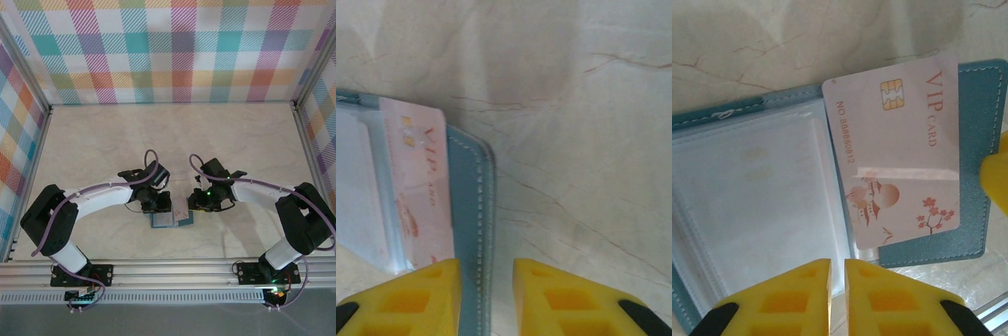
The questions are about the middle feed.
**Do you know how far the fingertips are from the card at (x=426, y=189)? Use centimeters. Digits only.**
4.4

